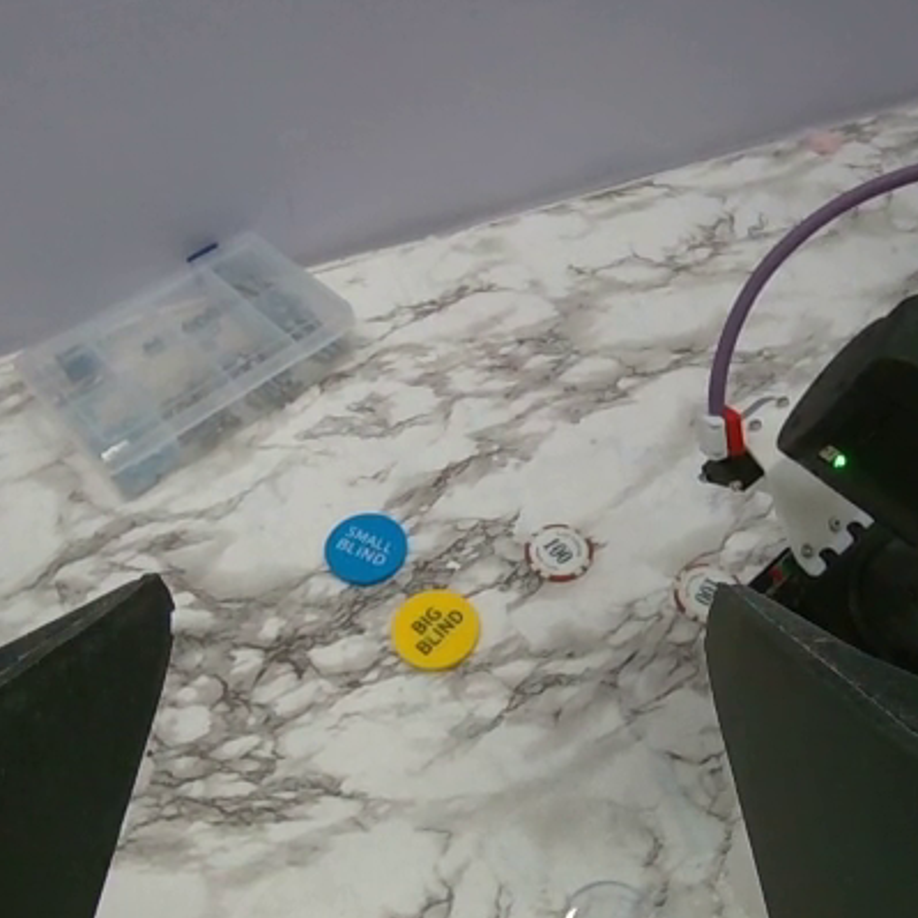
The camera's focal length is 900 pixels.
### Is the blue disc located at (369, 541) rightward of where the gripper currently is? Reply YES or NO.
NO.

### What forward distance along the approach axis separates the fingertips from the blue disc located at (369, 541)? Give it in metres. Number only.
0.250

